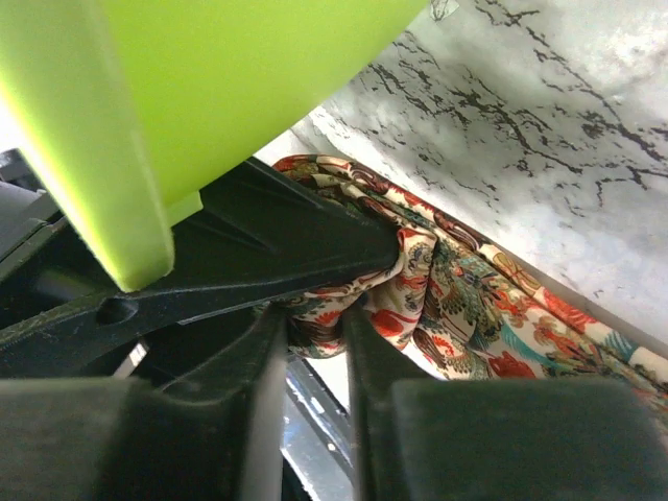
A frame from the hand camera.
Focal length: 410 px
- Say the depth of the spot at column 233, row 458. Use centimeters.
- Around 6.7 centimeters.
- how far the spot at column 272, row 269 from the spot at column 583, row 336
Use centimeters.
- They're about 7.7 centimeters apart.
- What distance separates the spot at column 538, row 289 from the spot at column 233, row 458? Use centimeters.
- Around 7.8 centimeters.
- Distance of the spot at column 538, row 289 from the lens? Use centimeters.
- That's 9.9 centimeters.
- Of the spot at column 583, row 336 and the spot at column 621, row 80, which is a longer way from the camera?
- The spot at column 583, row 336 is more distant.
